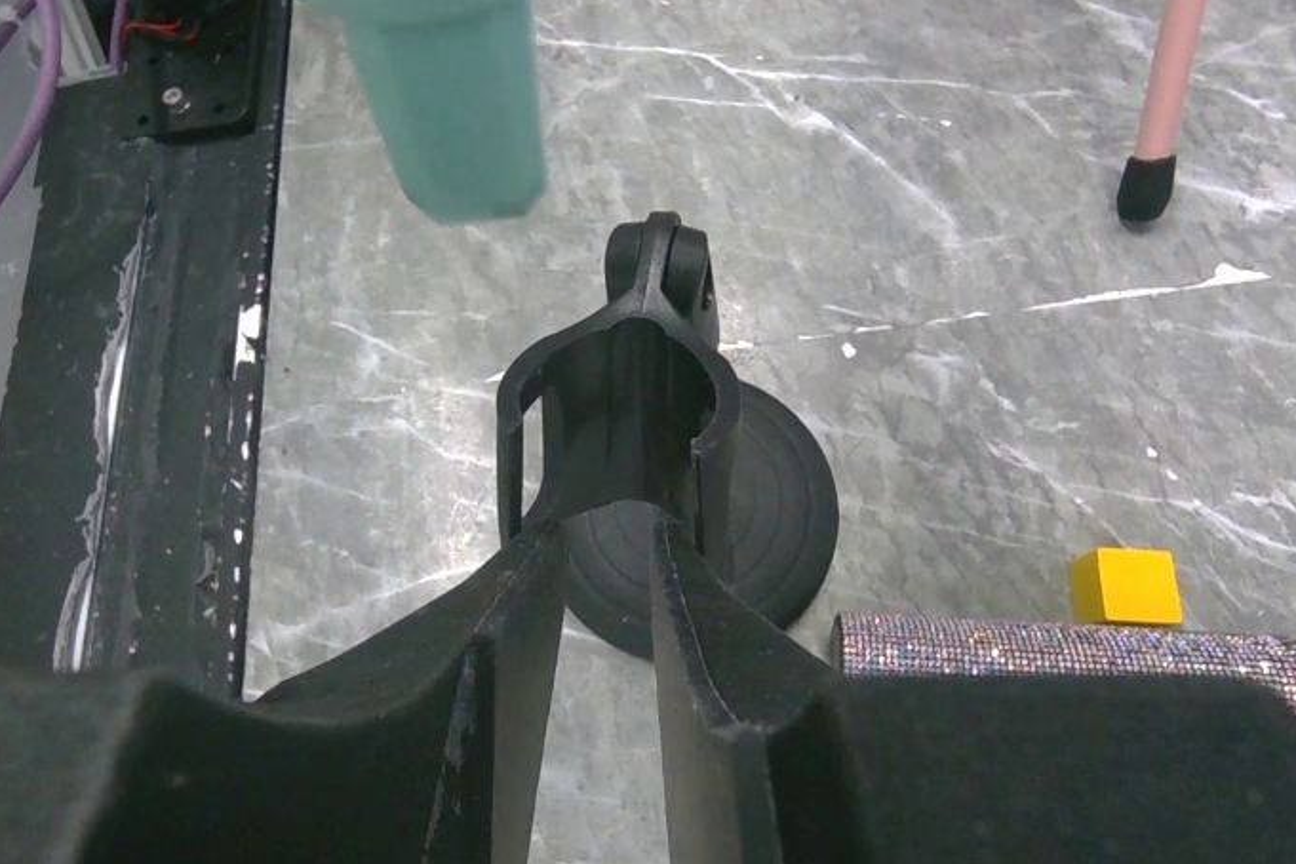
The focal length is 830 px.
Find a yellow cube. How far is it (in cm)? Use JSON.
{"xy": [1123, 579], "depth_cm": 27.8}
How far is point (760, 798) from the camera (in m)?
0.048
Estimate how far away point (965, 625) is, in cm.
27.3
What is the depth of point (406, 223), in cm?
39.1
